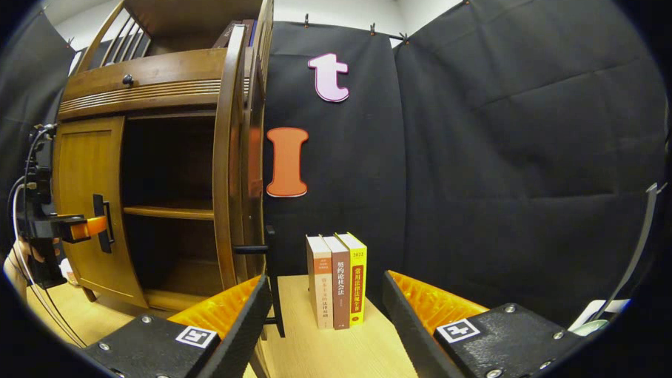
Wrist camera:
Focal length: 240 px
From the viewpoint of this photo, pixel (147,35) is 0.51 meters away.
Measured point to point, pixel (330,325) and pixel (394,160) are 0.88 meters apart.
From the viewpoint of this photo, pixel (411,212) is 1.04 meters away.
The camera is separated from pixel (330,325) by 0.27 meters.
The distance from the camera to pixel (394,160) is 1.03 meters.
